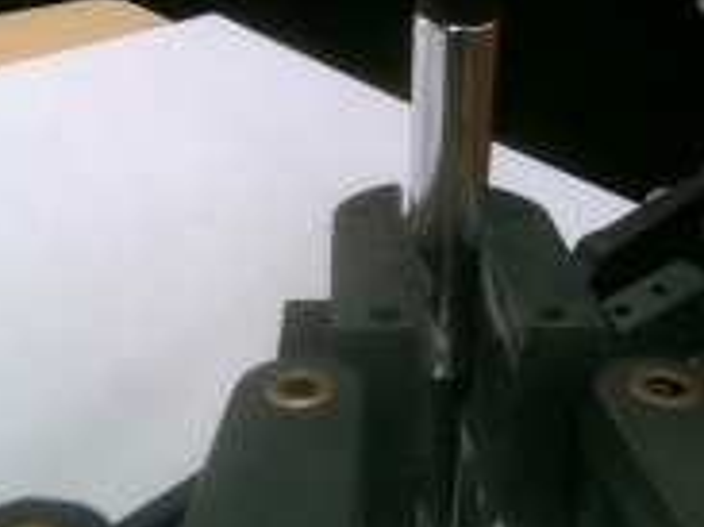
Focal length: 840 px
Operator: how far is it the makeup brush at <448, 148> to the point at <125, 51>
Robot: Roughly 484 millimeters.
Operator: What depth would a depth sensor at the camera report for the point at <448, 382>?
Robot: Roughly 93 millimeters.
Operator: Tell me the distance from the viewpoint to the makeup brush at <448, 148>.
Robot: Roughly 85 millimeters.
Operator: hey which is further back, the point at <125, 51> or the point at <48, 371>
Robot: The point at <125, 51>.
Operator: distance the point at <48, 371> and the point at <332, 432>
Robot: Roughly 253 millimeters.
